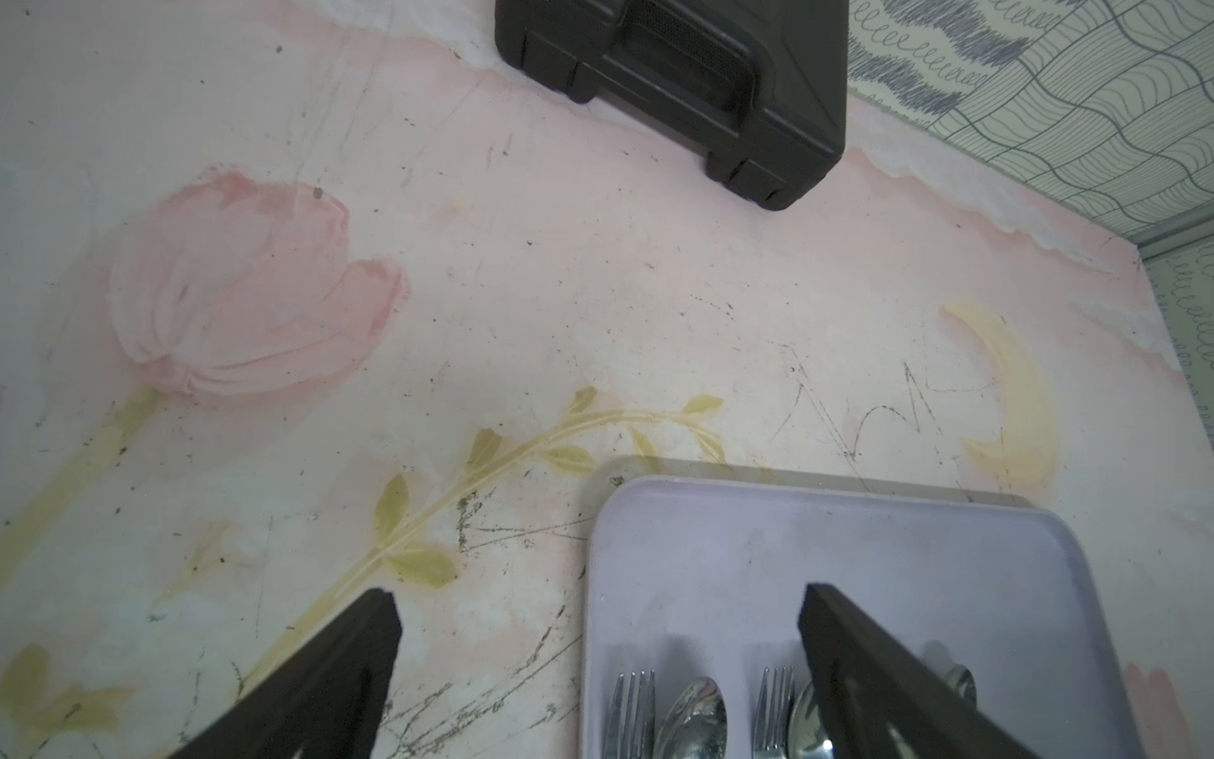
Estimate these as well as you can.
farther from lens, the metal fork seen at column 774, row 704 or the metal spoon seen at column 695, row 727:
the metal fork
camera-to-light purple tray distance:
0.22m
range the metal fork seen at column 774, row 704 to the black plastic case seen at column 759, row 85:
0.33m
